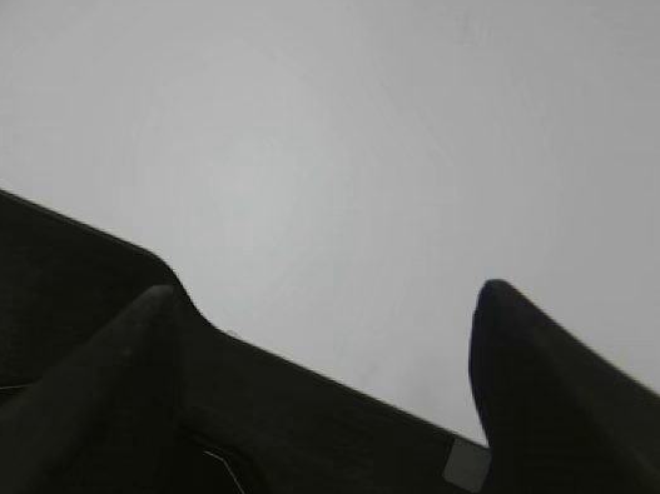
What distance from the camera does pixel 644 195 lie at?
0.334m

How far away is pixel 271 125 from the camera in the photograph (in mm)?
352

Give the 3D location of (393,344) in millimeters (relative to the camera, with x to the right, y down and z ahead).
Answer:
(32, 48, 310)

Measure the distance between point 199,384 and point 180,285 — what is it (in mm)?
728

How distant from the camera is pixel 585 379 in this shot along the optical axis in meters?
0.085

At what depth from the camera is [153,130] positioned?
35.2cm

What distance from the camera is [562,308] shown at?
31.5cm

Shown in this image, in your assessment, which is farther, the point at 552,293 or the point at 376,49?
the point at 376,49

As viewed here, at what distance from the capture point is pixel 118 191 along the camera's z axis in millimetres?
340

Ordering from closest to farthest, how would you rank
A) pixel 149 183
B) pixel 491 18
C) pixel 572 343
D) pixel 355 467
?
pixel 572 343
pixel 149 183
pixel 491 18
pixel 355 467

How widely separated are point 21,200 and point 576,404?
0.335 metres

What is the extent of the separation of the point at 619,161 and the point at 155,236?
258mm

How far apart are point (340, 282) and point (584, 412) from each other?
0.804ft

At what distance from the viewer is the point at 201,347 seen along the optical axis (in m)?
1.038

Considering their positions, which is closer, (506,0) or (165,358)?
(165,358)

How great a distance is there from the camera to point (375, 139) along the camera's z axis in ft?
1.140

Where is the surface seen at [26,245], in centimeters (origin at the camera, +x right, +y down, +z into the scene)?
(-51.5, -0.3, 106.0)

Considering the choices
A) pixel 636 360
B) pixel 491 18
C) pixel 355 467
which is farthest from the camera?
pixel 355 467

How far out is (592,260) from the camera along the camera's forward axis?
1.057 ft

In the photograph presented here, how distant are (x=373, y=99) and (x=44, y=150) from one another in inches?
7.50

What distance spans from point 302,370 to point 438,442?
2.394 ft

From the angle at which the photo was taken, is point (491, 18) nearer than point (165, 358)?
No

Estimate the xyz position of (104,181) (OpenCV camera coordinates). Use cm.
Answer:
(-12.5, -3.6, 34.2)
